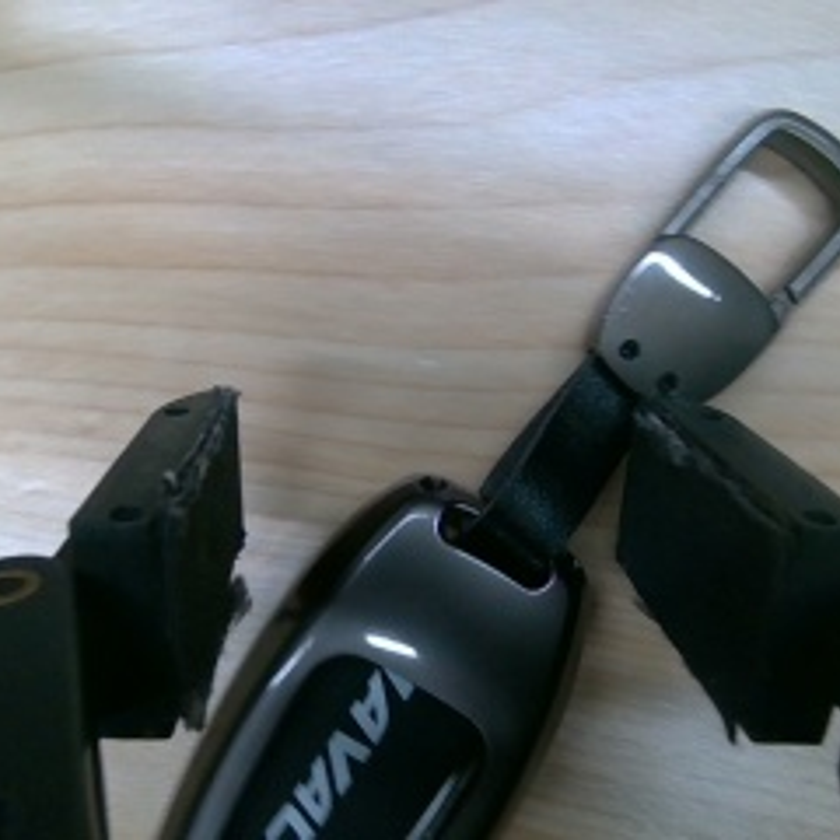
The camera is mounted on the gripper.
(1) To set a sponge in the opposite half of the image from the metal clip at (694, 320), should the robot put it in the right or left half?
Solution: left
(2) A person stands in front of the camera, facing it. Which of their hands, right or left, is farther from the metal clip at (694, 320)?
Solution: right
